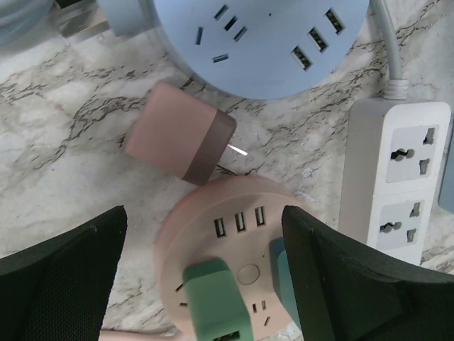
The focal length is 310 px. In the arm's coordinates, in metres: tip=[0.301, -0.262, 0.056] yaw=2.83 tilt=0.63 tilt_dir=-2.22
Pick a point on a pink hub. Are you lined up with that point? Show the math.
Pink hub: at (239, 231)
Going straight down, the gripper lands at: (191, 187)
Offset right in the picture ~ 0.024 m
Offset up in the picture ~ -0.022 m
Picture right, in the arm's axes = (cos(yaw), sin(yaw)) = (cos(2.83), sin(2.83)) = (-0.952, 0.307)
Picture up, in the arm's axes = (-sin(yaw), cos(yaw)) = (-0.307, -0.952)
Move = offset right * picture right + offset up * picture up = 0.024 * (-0.952, 0.307) + (-0.022) * (-0.307, -0.952) = (-0.016, 0.028) m
New position = tip + move = (0.301, -0.262) + (-0.016, 0.028) = (0.285, -0.234) m
Distance to move = sqrt((-0.016)**2 + 0.028**2) = 0.032 m
Lined up (within 0.02 m)? 0.032 >= 0.02, so no
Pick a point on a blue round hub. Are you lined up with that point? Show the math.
Blue round hub: at (263, 50)
Going straight down, the gripper lands at: (191, 187)
Offset right in the picture ~ 0.031 m
Offset up in the picture ~ 0.075 m
Picture right, in the arm's axes = (cos(yaw), sin(yaw)) = (cos(2.83), sin(2.83)) = (-0.952, 0.307)
Picture up, in the arm's axes = (-sin(yaw), cos(yaw)) = (-0.307, -0.952)
Move = offset right * picture right + offset up * picture up = 0.031 * (-0.952, 0.307) + 0.075 * (-0.307, -0.952) = (-0.053, -0.062) m
New position = tip + move = (0.301, -0.262) + (-0.053, -0.062) = (0.248, -0.324) m
Distance to move = sqrt((-0.053)**2 + (-0.062)**2) = 0.082 m
Lined up (within 0.02 m)? 0.082 >= 0.02, so no
